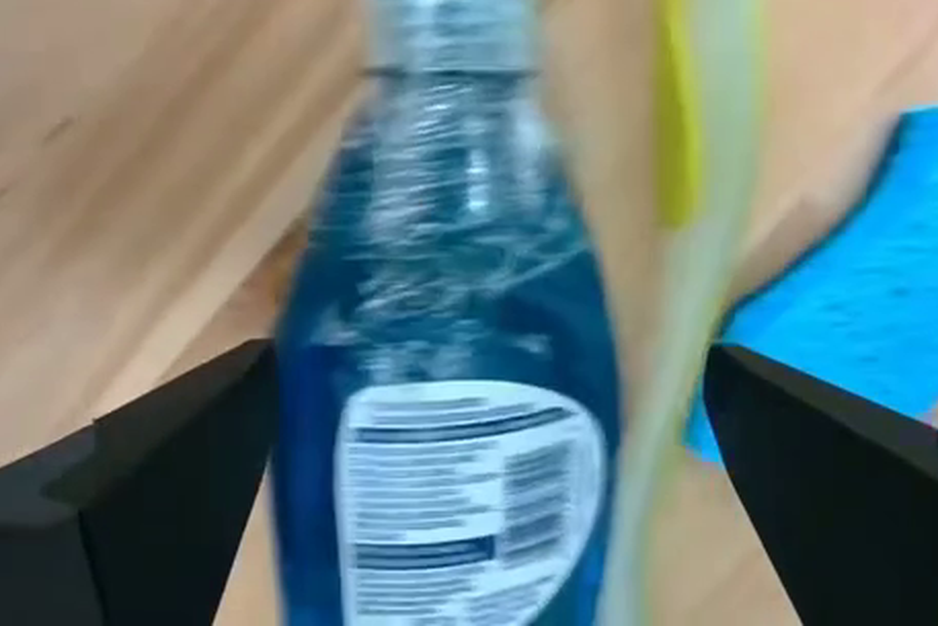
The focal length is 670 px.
Along the image's vertical axis, the blue sponge at pixel (x=902, y=304) is displaced from the bottle at pixel (x=450, y=417) in this direction: up.
Relative to the blue sponge at pixel (x=902, y=304), the bottle at pixel (x=450, y=417) in camera depth is closer.
In this photo, the way the bottle at pixel (x=450, y=417) must go, left or right, to reach the blue sponge at pixel (x=902, y=304) is right.
